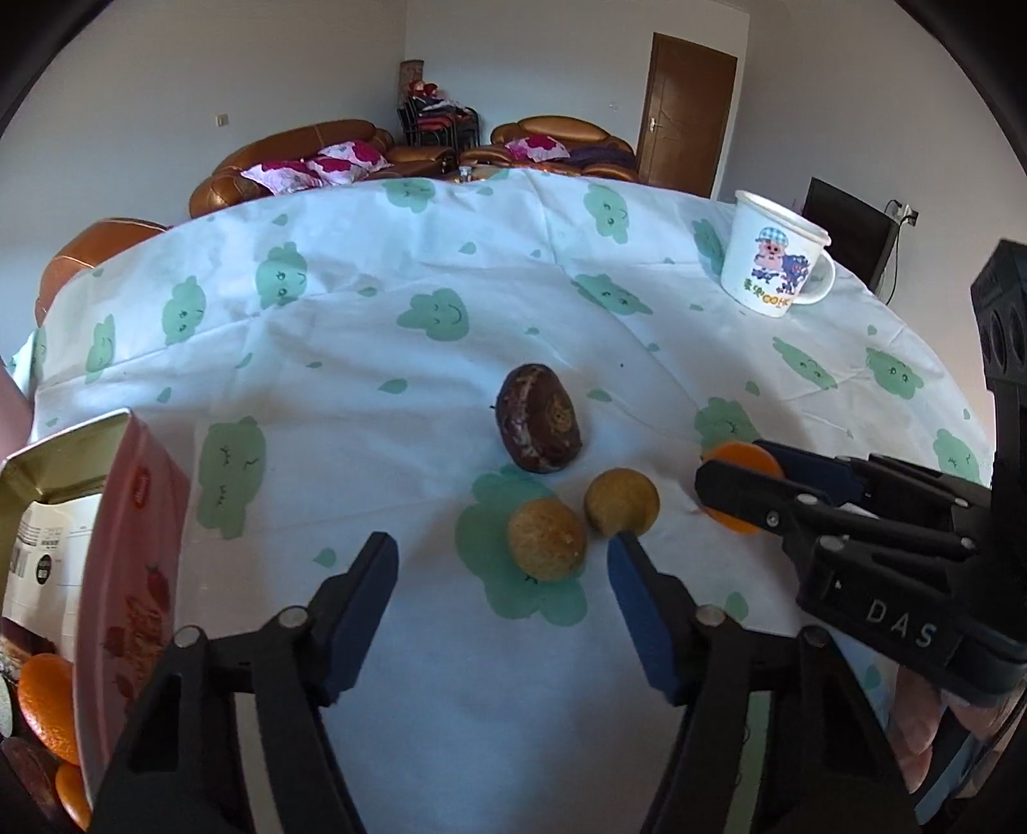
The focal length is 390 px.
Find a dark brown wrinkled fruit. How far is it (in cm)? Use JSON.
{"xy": [536, 421], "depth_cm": 14.4}
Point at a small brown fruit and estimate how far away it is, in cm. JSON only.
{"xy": [547, 539], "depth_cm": 11.7}
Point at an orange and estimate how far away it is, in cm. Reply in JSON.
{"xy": [739, 453], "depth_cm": 13.7}
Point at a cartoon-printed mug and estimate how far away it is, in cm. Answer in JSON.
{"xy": [775, 256], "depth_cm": 24.3}
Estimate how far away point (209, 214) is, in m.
0.233
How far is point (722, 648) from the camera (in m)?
0.060
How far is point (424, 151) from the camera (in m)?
2.669
